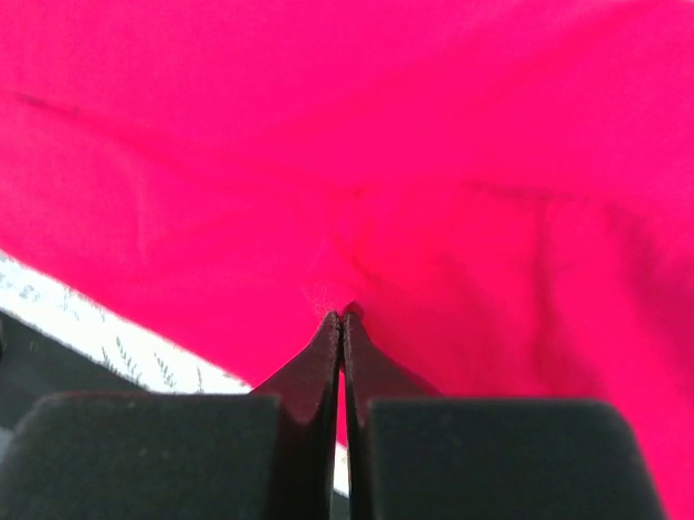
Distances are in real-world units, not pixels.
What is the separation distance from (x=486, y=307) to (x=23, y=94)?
12.41 inches

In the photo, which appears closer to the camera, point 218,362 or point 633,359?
point 633,359

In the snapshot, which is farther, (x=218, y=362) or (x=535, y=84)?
(x=218, y=362)

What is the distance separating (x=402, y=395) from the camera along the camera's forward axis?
0.260 feet

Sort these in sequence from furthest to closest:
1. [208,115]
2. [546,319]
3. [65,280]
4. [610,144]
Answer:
[65,280]
[208,115]
[546,319]
[610,144]

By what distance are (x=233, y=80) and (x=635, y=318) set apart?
0.672ft

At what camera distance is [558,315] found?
17.2 centimetres

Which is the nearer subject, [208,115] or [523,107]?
[523,107]

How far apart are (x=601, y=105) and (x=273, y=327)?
0.177m

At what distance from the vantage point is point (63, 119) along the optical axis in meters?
0.270

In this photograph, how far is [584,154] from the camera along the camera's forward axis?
0.157 m

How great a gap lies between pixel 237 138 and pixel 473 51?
0.387 ft

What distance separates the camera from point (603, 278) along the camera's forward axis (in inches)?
6.49

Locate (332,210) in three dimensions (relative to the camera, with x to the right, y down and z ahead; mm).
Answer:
(-7, -23, 203)

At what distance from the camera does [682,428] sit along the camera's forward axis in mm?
160

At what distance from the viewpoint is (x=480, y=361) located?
7.44 inches

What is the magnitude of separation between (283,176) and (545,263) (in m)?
0.123

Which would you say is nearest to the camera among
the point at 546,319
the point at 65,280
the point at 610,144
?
the point at 610,144

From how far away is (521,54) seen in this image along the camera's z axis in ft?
0.513

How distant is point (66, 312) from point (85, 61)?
17.5cm

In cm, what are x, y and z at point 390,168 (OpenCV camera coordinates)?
(1.9, -3.9, 18.6)

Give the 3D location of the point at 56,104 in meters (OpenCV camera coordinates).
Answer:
(-0.182, -0.098, 0.271)

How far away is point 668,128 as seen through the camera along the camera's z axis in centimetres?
14.5
